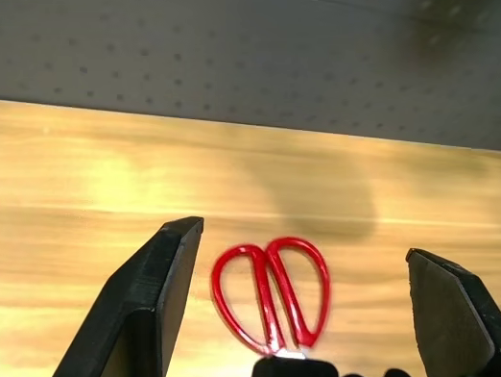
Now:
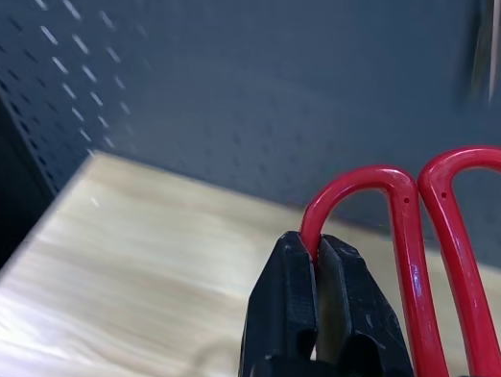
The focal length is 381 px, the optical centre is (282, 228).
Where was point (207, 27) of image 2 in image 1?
out of view
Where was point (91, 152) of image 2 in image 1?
out of view
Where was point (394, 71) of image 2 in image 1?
out of view
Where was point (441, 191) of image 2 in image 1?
moved
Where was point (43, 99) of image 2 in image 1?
out of view
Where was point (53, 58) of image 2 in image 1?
out of view
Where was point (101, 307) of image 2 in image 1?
out of view
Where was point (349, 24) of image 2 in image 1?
out of view
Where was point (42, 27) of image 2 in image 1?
out of view
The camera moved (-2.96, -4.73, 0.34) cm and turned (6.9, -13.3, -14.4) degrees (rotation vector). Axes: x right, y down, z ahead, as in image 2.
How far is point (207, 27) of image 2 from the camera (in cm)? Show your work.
Same point in image 1: out of view, so can't triangulate
Depth ≈ 23.3 cm
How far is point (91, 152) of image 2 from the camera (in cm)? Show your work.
Same point in image 1: out of view, so can't triangulate
Depth ≈ 35.6 cm
